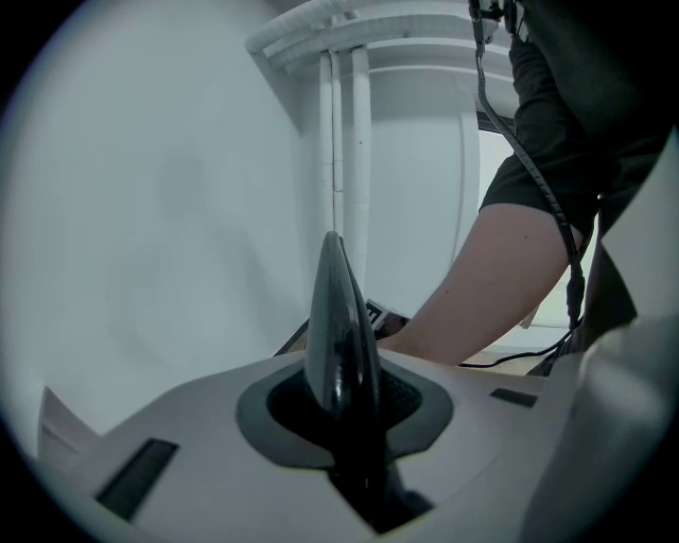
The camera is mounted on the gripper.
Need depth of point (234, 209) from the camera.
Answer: about 65.8 centimetres
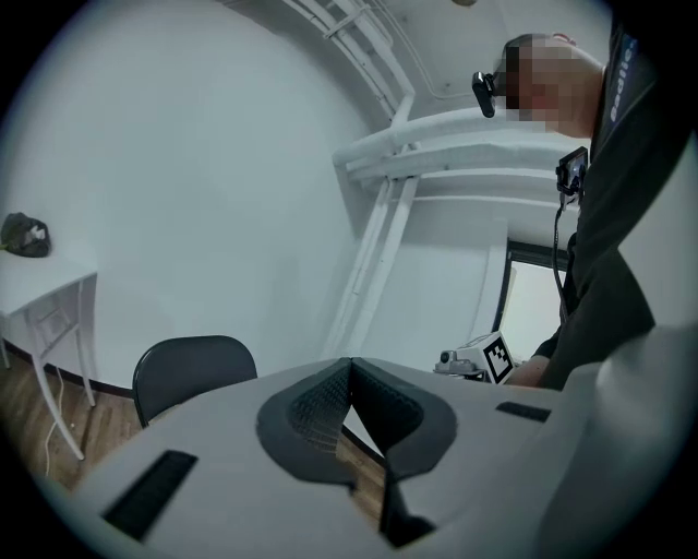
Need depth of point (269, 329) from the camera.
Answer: about 108.1 centimetres
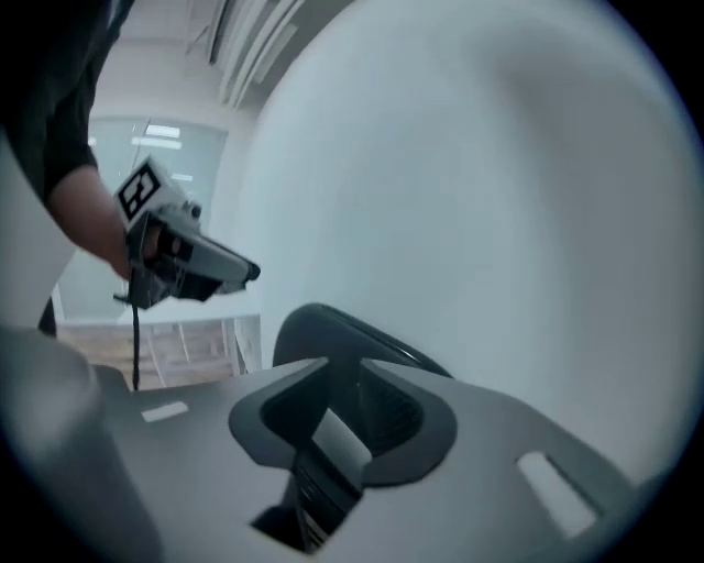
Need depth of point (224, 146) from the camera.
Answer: about 146.6 centimetres
